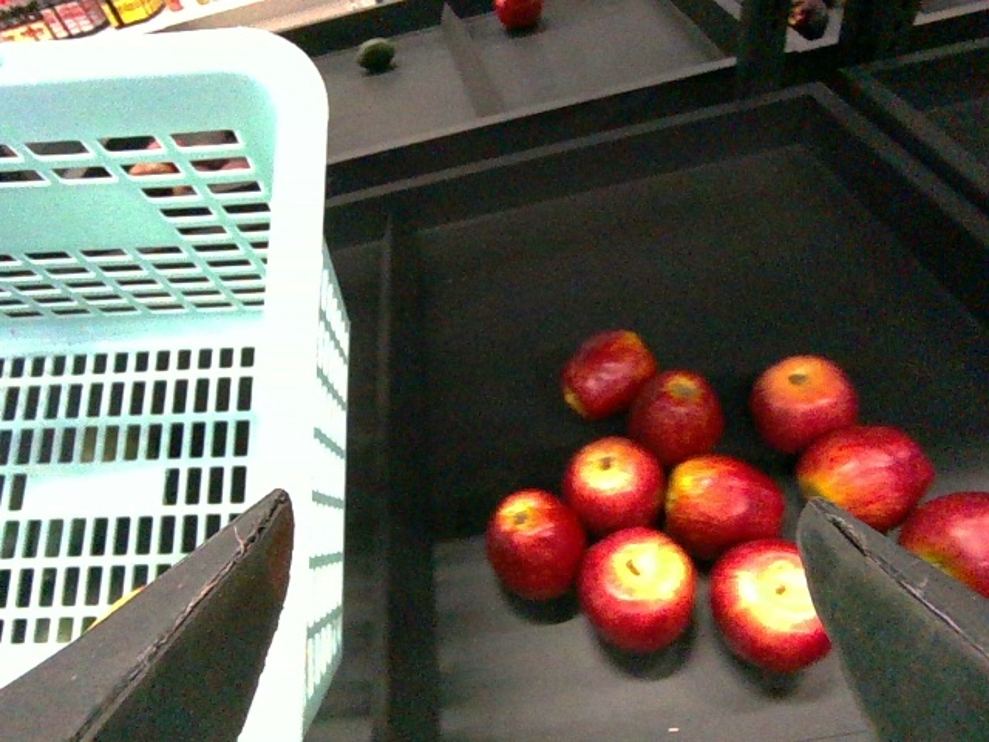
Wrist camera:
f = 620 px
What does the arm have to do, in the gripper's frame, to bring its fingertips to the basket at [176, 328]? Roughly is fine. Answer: Left: 21 cm / down: 10 cm / forward: 28 cm.
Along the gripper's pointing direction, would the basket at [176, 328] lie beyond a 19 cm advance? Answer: Yes.
